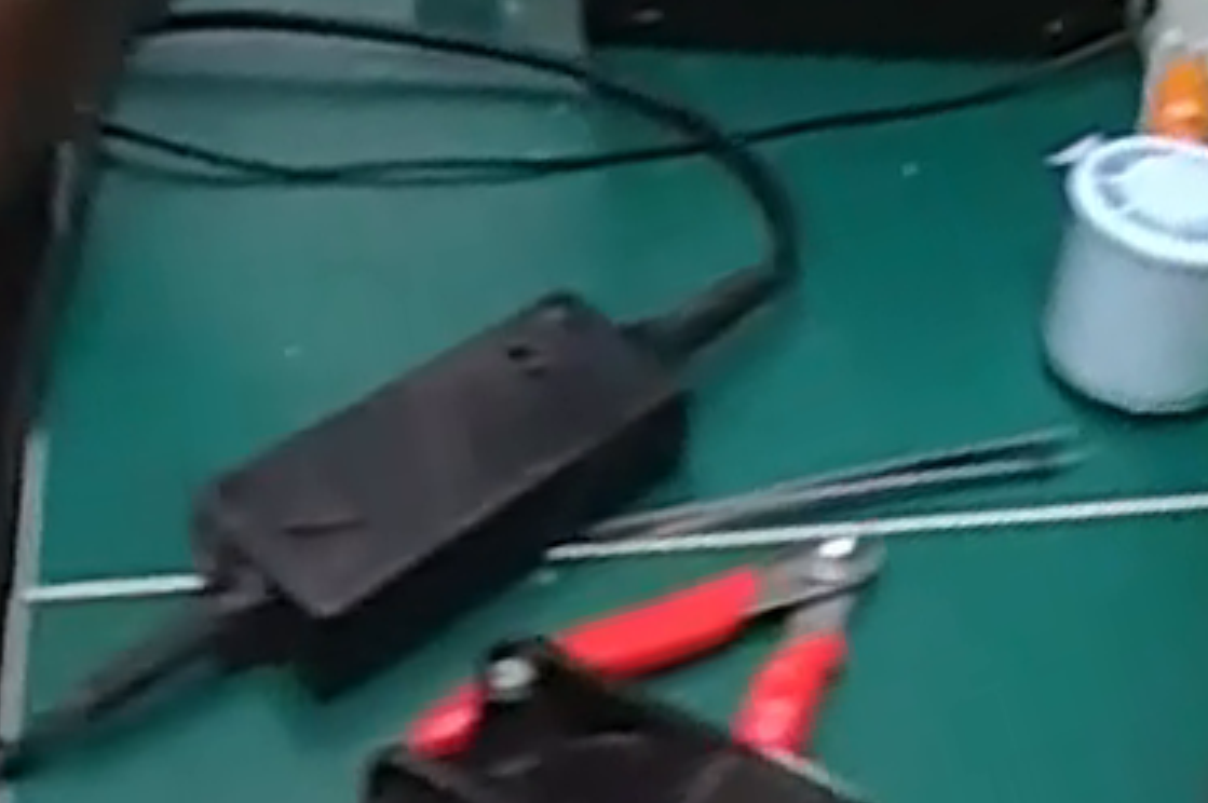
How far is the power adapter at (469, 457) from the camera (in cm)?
53.7
